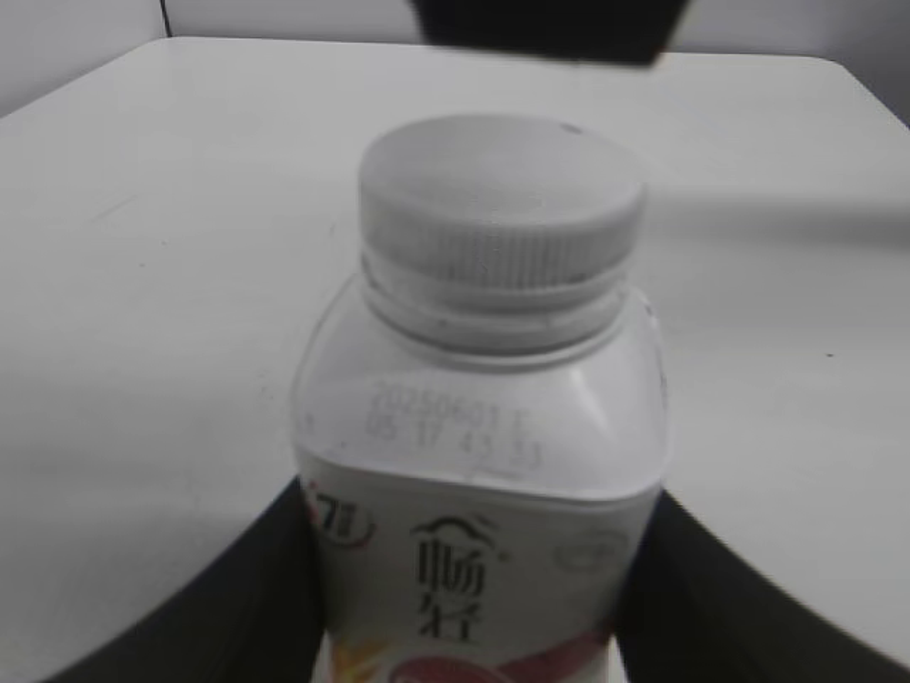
lateral correction for the dark date code at pixel (452, 438) (centimeters; use signs: + is left):
0.3
